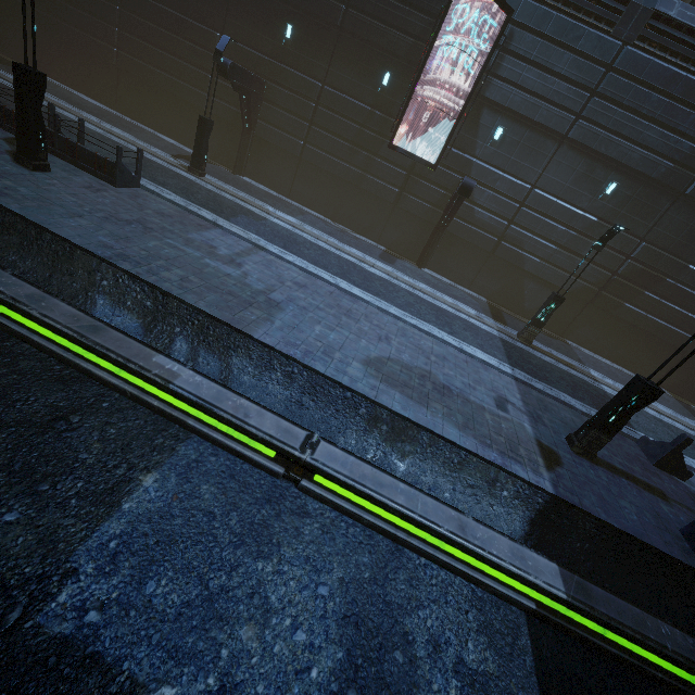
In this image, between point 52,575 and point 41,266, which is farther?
point 41,266

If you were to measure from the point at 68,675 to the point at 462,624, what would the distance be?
17.0 ft

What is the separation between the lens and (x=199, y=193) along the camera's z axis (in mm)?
14539

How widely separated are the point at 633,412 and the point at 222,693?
9994 millimetres

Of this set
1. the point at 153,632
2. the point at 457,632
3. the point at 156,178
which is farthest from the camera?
the point at 156,178

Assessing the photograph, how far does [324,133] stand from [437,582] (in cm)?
2042

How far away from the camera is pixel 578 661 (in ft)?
19.0

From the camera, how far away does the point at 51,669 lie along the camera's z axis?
11.5 ft

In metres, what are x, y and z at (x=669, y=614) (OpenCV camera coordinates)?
(6.60, 5.46, 7.12)

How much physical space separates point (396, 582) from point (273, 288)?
7685mm

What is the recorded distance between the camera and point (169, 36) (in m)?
18.7

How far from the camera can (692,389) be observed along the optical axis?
19.7 metres

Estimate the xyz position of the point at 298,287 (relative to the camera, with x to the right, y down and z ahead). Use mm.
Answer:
(-1543, -1882, 10852)

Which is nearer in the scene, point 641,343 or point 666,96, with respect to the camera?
point 666,96

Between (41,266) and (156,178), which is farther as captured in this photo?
(156,178)

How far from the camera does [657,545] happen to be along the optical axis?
24.4 ft

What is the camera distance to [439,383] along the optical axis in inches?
371

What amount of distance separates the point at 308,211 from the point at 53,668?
2016 centimetres

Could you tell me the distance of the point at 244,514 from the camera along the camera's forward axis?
5562 mm

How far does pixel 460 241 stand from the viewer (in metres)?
19.5

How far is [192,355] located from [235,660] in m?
5.35

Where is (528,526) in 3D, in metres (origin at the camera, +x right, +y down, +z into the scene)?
(3.83, 3.78, 7.36)

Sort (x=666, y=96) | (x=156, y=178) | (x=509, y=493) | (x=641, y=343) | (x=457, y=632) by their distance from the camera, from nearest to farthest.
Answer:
(x=457, y=632) → (x=509, y=493) → (x=156, y=178) → (x=666, y=96) → (x=641, y=343)
